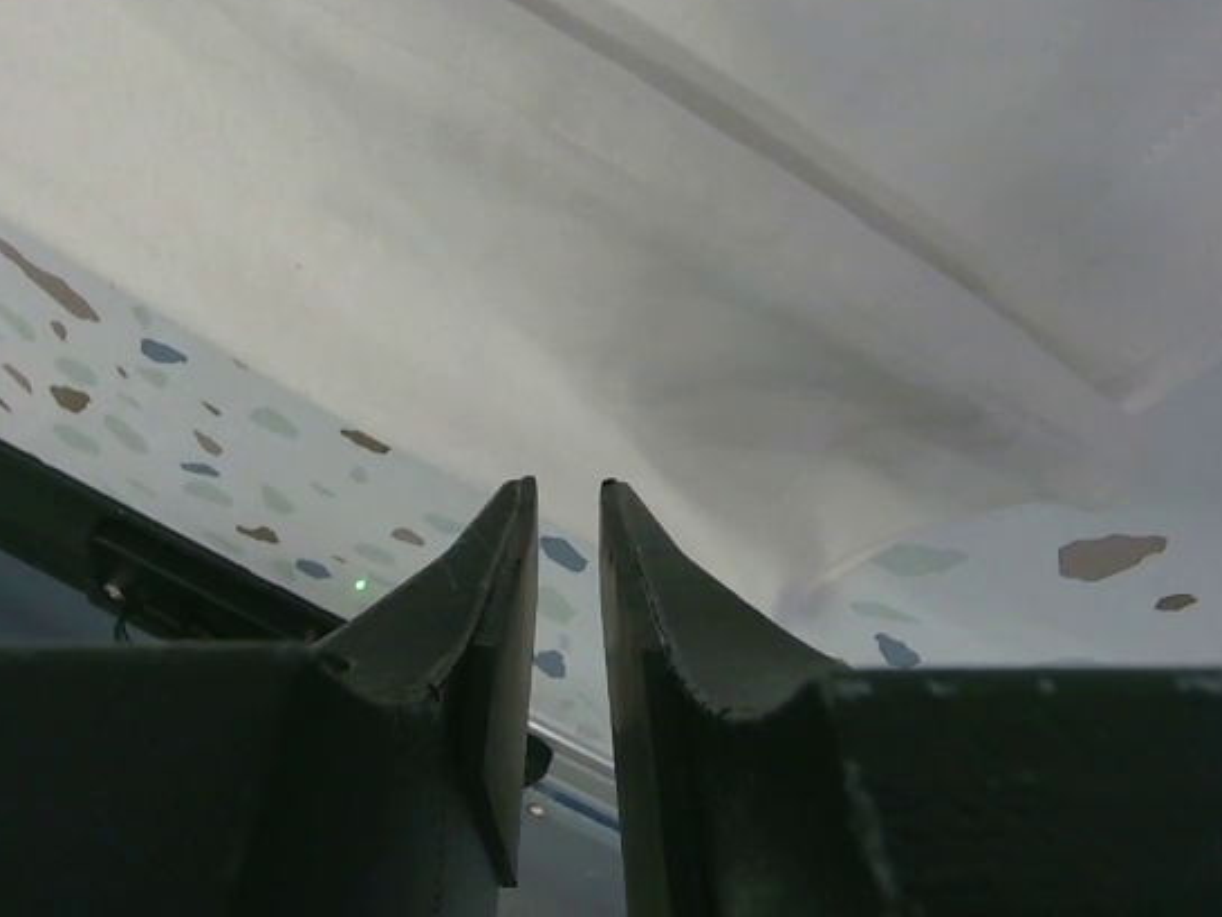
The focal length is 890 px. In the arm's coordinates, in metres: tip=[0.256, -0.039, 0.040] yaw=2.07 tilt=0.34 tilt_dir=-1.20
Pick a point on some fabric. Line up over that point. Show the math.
Fabric: pixel (797, 189)
Spot straight below the gripper: (628, 353)
Offset right in the image ~ 0.025 m
Offset up in the image ~ 0.046 m
Image right, in the arm's axes = (cos(yaw), sin(yaw)) = (cos(2.07), sin(2.07)) = (-0.479, 0.878)
Image up, in the arm's axes = (-sin(yaw), cos(yaw)) = (-0.878, -0.479)
Move = offset right * image right + offset up * image up = 0.025 * (-0.479, 0.878) + 0.046 * (-0.878, -0.479) = (-0.052, 0.000) m
Target = tip + move = (0.256, -0.039) + (-0.052, 0.000) = (0.204, -0.039) m
Distance to move = sqrt((-0.052)**2 + 0.000**2) = 0.052 m
Lined up to begin with (within 0.02 m)? 0.052 >= 0.02, so no
